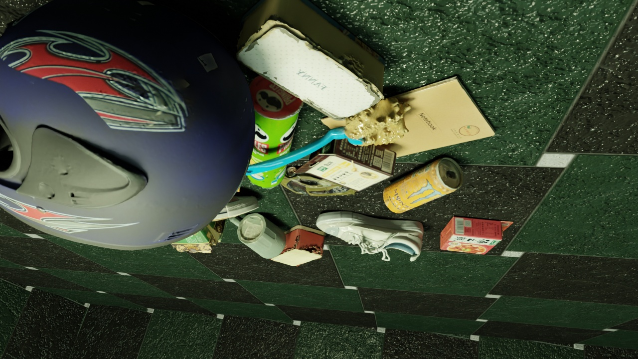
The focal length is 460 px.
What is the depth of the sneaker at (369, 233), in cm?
102.4
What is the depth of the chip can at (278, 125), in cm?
68.1
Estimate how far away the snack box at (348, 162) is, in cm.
73.1
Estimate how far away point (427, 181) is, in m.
0.76
